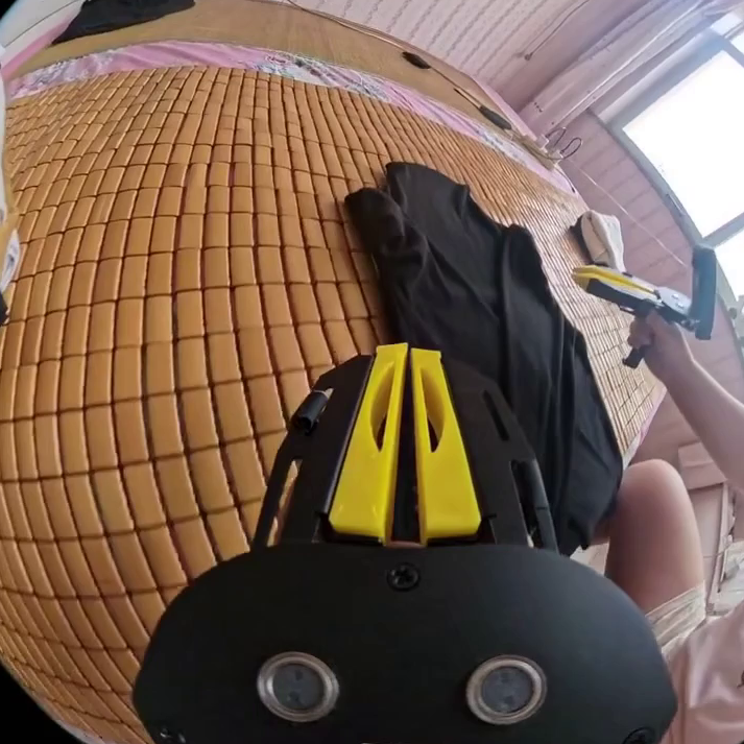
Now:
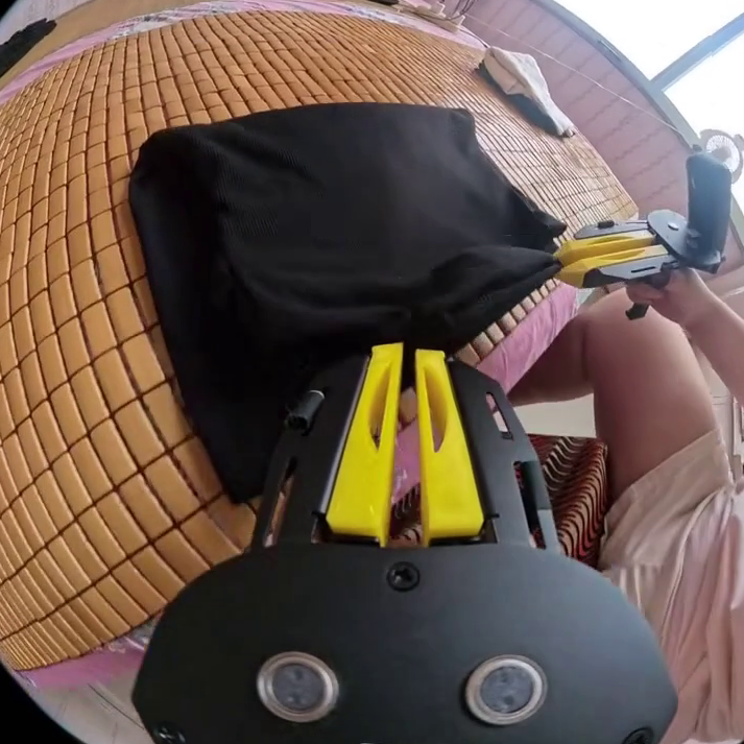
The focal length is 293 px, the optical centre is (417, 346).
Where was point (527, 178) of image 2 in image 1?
[604, 368]
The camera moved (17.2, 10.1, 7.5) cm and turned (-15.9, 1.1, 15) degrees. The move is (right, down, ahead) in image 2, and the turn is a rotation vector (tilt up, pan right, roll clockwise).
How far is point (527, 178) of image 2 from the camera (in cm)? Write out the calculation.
In image 1: (604, 368)
Lens distortion: too large to triangulate
Depth by eye ≈ 47.9 cm
